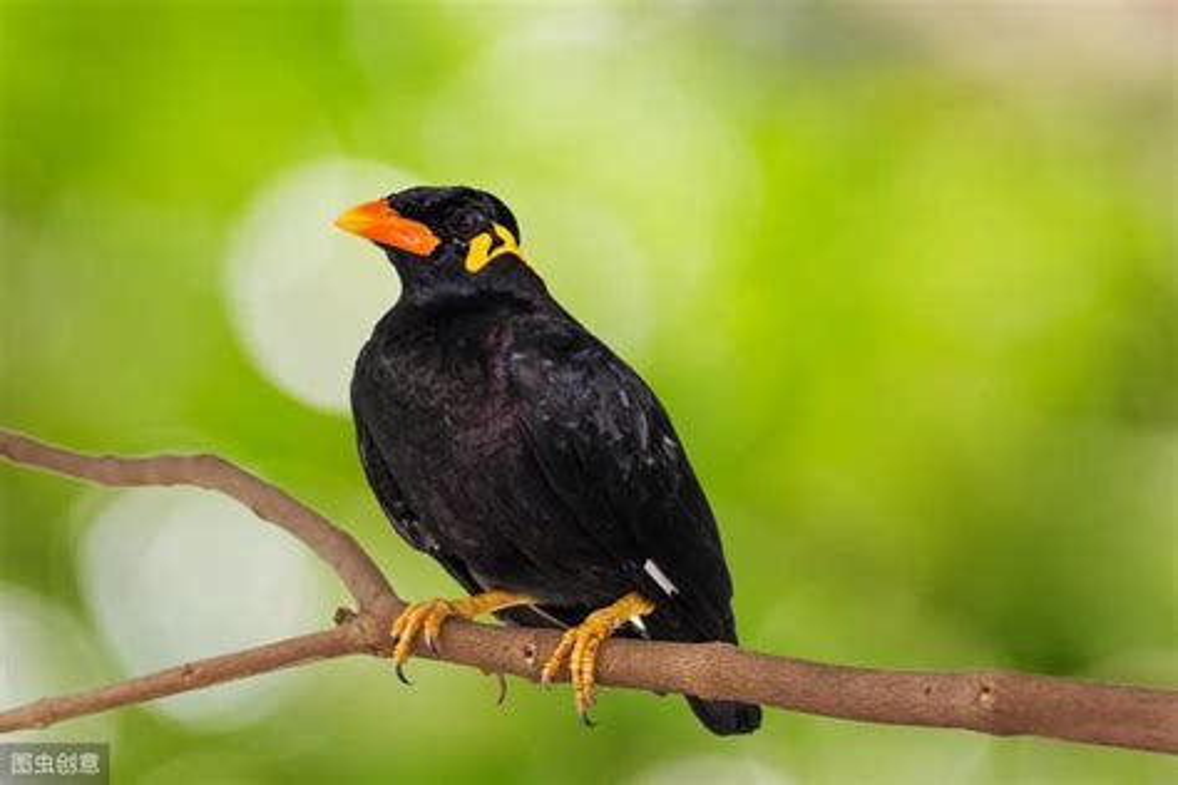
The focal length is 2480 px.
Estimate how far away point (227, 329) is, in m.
0.987
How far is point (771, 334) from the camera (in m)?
1.011
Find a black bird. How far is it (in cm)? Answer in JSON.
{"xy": [525, 450], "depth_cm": 88.2}
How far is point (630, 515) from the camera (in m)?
0.884
